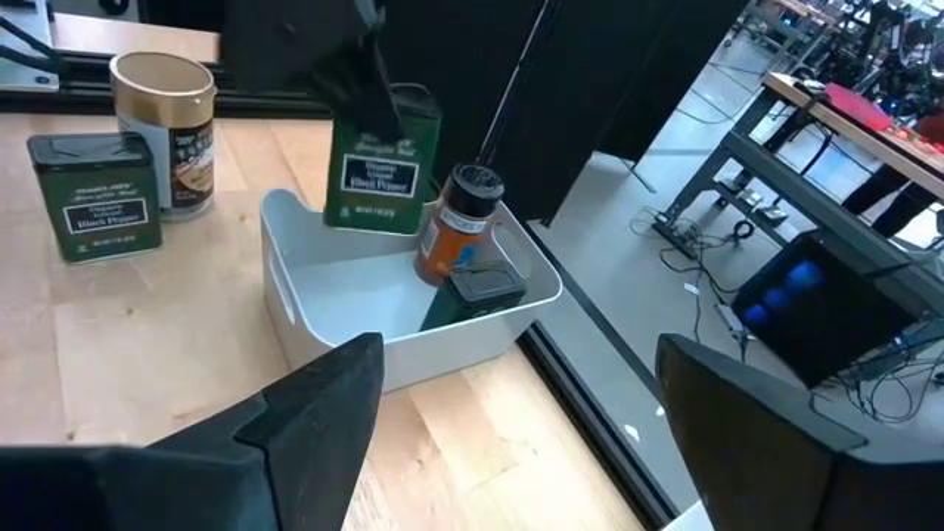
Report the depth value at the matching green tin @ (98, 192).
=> ~0.30 m.
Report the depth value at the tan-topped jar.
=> ~0.31 m.
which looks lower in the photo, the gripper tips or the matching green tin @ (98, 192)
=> The gripper tips.
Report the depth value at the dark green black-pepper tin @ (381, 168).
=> ~0.28 m.
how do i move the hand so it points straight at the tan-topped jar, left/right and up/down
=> 0.21 m to the left; 0.04 m up.
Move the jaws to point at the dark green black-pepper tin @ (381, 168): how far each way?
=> 0.07 m to the left; 0.01 m up.
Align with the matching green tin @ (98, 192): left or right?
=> Left.
